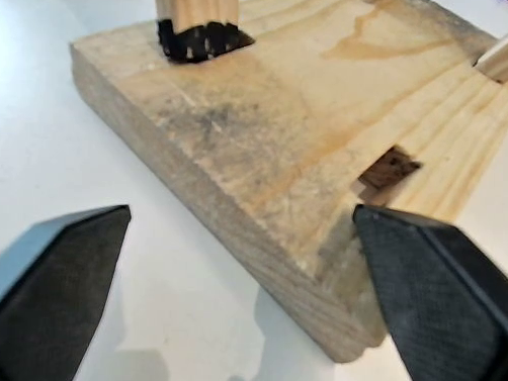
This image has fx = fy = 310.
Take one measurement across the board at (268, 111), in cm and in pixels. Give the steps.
Real size ≈ 15.8 cm
Opposite edges: (129, 27), (448, 219)
Size in the image = √((448 - 129)² + (219 - 27)²) = 372 px
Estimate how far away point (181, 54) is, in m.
0.133
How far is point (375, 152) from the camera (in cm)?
12.1
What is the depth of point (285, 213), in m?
0.100
